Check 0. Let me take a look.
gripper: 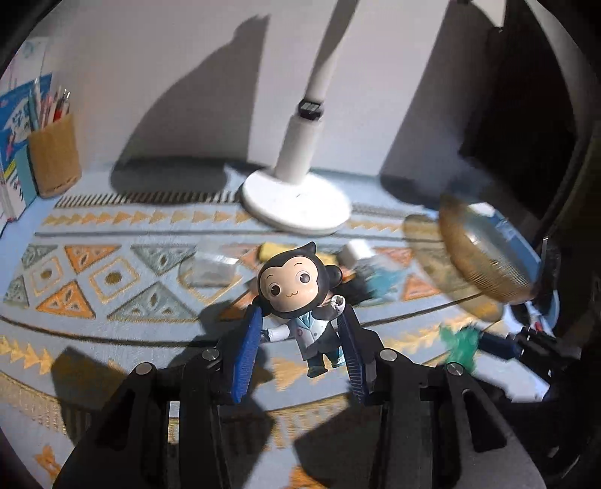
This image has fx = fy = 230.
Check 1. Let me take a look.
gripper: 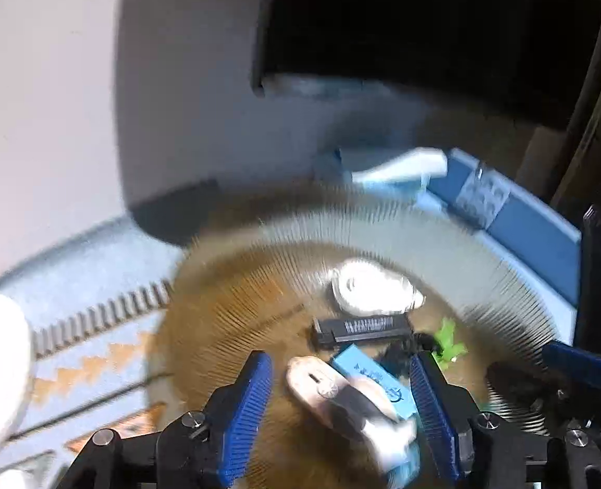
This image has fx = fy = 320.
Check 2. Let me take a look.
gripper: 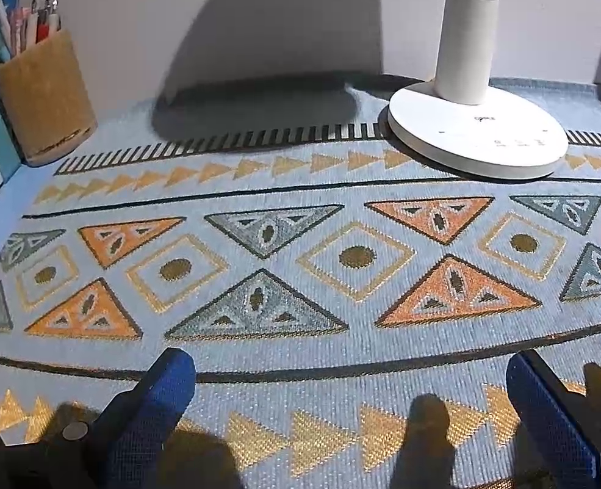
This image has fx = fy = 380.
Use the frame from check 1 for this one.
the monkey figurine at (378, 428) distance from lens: 13 centimetres
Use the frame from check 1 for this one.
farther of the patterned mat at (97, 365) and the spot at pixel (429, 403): The patterned mat at (97, 365)
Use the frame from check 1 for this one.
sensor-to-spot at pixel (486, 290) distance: 25 centimetres
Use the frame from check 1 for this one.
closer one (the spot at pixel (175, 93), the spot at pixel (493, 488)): The spot at pixel (493, 488)
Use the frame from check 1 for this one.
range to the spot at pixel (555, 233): 31 centimetres
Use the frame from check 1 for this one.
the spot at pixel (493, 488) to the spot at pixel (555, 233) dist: 39 centimetres
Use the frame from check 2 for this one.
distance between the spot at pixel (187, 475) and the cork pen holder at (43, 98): 35 centimetres
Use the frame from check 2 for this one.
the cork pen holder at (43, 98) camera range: 29 centimetres
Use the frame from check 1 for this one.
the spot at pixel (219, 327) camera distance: 20 centimetres
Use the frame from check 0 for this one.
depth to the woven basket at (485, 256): 23 centimetres
